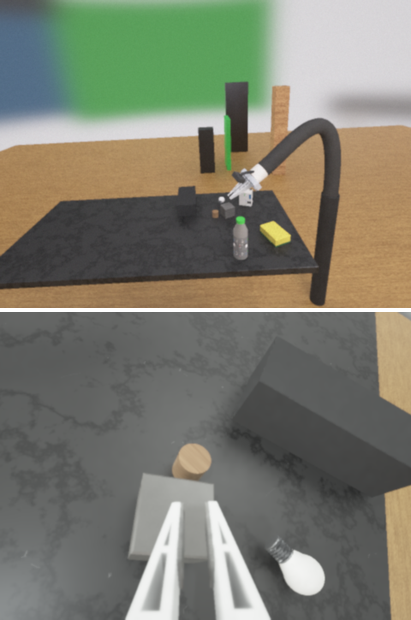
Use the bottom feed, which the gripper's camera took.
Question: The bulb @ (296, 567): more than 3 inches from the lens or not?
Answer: Yes.

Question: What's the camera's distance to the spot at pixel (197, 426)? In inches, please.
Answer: Close to 9.6 inches.

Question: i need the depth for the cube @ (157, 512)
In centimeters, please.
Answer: Looks like 13.7 centimeters.

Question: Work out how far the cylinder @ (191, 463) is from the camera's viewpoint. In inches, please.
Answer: Maybe 7.4 inches.

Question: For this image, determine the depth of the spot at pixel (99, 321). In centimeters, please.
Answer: Around 26.5 centimeters.

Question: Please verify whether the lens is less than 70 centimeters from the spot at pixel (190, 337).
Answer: Yes.

